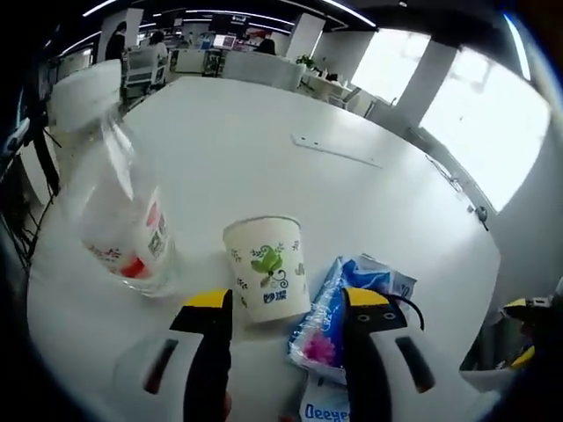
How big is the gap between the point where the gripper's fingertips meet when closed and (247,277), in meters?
0.026

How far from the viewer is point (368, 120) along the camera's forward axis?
3.228 feet

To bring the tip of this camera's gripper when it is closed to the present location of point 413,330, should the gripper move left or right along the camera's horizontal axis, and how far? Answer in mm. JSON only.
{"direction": "right", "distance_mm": 49}

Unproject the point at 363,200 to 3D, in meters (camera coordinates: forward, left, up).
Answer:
(0.332, -0.146, 0.016)

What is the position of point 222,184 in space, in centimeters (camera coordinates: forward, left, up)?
(24.4, 9.0, 3.5)

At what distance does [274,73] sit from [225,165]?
0.875m

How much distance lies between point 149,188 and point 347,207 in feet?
0.999

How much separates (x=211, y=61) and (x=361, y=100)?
138.10 inches

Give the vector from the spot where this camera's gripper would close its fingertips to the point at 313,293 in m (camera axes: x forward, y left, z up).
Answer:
(0.057, -0.031, -0.039)

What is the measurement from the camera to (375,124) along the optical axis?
1.015 metres

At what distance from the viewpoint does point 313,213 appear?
0.867 feet

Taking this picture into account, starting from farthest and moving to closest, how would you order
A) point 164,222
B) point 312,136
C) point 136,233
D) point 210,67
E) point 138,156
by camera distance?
1. point 210,67
2. point 312,136
3. point 138,156
4. point 164,222
5. point 136,233

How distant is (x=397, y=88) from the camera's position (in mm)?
2373

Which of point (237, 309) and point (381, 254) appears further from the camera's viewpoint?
point (381, 254)

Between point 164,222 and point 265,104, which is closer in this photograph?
point 164,222

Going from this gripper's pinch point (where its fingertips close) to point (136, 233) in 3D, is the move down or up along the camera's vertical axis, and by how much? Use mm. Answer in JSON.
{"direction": "up", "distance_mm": 39}

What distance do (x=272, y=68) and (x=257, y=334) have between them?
110.7cm

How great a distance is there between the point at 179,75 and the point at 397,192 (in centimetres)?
520.7

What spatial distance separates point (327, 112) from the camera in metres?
0.716

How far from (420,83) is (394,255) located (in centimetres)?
319.4

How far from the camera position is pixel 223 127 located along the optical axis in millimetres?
352

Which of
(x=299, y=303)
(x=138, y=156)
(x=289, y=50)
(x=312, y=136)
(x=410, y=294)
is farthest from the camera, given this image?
(x=289, y=50)

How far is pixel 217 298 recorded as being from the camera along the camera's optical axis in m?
0.092

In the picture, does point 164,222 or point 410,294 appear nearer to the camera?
point 164,222

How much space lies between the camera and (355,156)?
0.470 metres

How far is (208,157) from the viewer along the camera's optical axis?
0.273 metres

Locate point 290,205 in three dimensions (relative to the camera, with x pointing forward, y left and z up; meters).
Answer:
(0.260, -0.005, 0.006)
